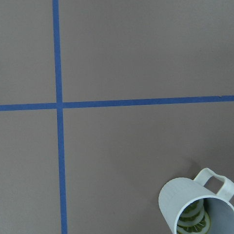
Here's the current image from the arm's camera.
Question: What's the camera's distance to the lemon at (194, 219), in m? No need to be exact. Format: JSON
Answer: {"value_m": 0.34}

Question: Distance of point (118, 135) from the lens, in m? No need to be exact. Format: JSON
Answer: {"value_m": 0.37}

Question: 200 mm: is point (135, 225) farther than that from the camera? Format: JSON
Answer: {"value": true}

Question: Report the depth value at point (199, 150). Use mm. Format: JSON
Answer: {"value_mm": 383}

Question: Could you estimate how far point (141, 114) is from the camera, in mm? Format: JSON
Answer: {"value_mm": 376}

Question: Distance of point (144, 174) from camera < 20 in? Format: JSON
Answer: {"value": true}

